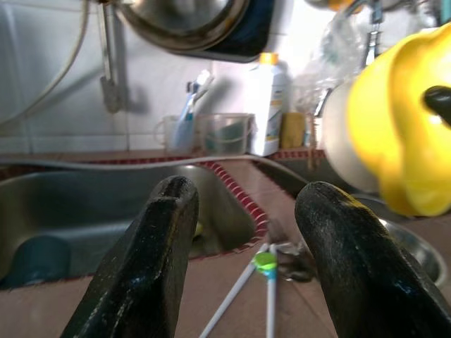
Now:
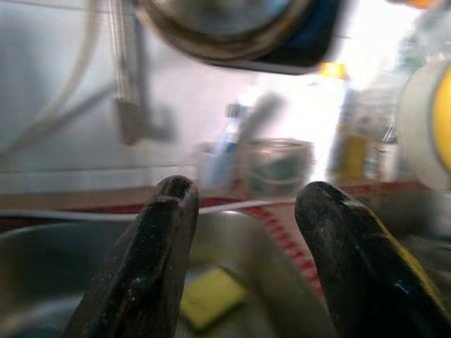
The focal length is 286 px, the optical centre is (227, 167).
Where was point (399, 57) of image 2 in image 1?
[321, 50]
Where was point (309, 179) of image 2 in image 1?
[253, 144]
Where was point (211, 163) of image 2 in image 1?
[176, 130]
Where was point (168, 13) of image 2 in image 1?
[140, 15]
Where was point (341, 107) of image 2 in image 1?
[273, 86]
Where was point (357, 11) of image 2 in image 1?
[289, 14]
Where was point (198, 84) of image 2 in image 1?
[165, 69]
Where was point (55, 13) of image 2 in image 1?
[55, 13]
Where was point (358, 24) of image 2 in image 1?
[291, 24]
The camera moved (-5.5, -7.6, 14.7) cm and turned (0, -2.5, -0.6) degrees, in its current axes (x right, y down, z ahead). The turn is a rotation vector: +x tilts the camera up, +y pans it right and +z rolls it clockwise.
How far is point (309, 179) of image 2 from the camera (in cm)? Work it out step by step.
In image 1: (253, 144)
Lens distortion: small
With the camera's turn undone = (253, 144) rotated by (0, 2.5, 0.6) degrees = (266, 144)
Parallax in x = 266 - 309 = -43 px
Pixels from centre = 266 - 227 = 39 px
Depth = (focal length * move right - pixels from centre * move ahead) / parallax = (286 * (-5.5) - 39 * 14.7) / (-43) = (-1573 - 573.3) / (-43) = -2146.3 / (-43) = 49.9 cm
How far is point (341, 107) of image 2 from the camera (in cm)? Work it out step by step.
In image 1: (273, 86)
Lens distortion: small
With the camera's turn undone = (273, 86) rotated by (0, 2.5, 0.6) degrees = (287, 86)
Parallax in x = 287 - 341 = -54 px
Pixels from centre = 287 - 227 = 60 px
Depth = (focal length * move right - pixels from centre * move ahead) / parallax = (286 * (-5.5) - 60 * 14.7) / (-54) = (-1573 - 882) / (-54) = -2455 / (-54) = 45.5 cm
